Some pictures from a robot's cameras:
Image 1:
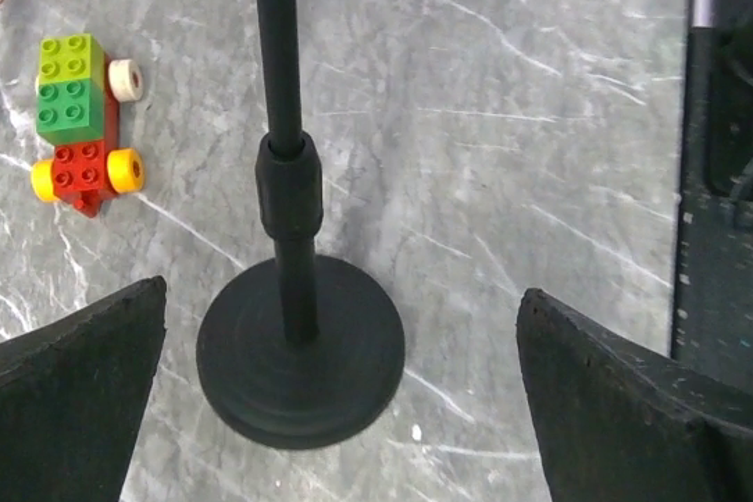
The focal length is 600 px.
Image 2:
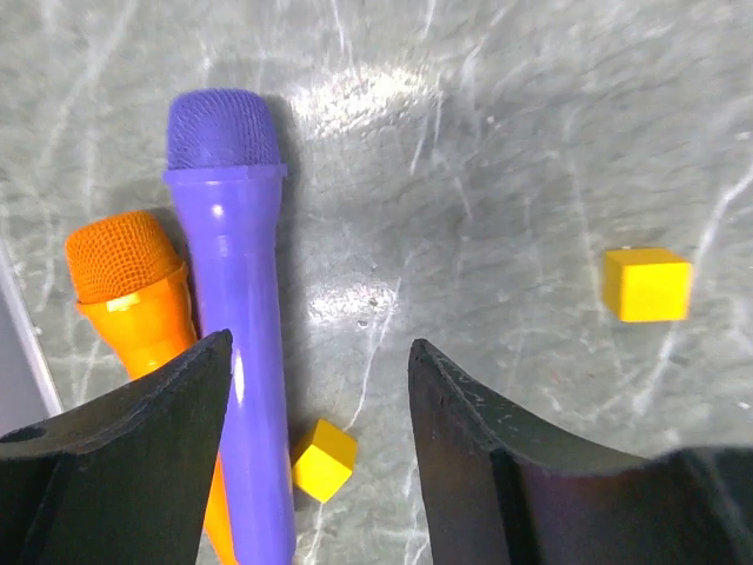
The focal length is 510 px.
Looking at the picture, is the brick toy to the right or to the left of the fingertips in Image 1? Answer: Left.
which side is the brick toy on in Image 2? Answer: Right.
